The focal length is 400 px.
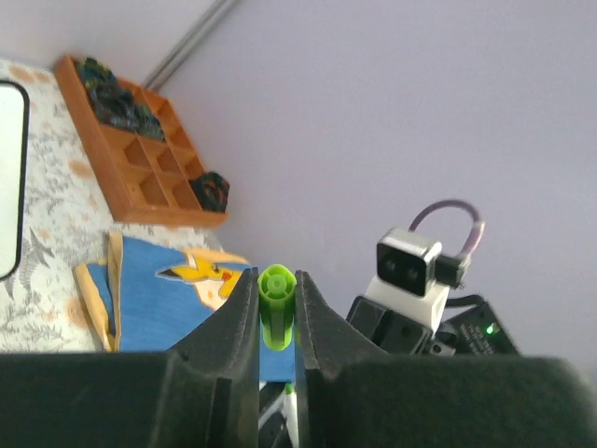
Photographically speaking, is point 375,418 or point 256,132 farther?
point 256,132

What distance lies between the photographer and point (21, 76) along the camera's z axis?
0.669 m

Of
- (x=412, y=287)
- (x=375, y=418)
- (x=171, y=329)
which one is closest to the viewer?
(x=375, y=418)

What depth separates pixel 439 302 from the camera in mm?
301

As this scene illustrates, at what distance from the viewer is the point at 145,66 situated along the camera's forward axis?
2.925 ft

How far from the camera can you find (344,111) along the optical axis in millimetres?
802

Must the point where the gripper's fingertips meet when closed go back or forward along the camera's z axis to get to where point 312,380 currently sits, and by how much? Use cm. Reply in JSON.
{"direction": "back", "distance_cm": 8.9}

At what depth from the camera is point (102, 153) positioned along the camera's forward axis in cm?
66.6

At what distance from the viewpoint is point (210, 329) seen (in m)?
0.088

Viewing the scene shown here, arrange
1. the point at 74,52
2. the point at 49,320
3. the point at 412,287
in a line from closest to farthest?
the point at 412,287 → the point at 49,320 → the point at 74,52

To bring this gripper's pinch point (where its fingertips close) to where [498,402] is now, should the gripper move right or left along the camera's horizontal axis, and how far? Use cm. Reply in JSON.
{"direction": "right", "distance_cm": 2.3}

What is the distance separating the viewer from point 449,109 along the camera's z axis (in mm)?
734

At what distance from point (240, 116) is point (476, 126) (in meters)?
0.478

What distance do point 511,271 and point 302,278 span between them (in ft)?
2.316

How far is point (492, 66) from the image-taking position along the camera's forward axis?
0.703 meters

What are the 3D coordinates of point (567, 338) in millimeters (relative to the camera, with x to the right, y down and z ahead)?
(467, 199, 703)

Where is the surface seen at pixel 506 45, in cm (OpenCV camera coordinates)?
(35.3, -30.4, 69.1)

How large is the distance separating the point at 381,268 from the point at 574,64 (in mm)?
594

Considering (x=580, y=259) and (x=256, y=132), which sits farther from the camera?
(x=256, y=132)

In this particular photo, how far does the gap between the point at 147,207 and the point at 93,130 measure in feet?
0.554

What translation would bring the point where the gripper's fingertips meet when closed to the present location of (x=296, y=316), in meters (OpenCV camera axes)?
(0.006, 0.006, -0.036)

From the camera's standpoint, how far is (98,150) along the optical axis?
2.196 ft

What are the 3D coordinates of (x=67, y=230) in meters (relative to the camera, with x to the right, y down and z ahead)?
(-0.330, 0.009, 0.559)

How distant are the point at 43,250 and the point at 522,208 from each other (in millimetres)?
753

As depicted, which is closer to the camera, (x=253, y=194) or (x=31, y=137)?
(x=31, y=137)

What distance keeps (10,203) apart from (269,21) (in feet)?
2.111

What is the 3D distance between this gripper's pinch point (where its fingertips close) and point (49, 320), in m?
0.437
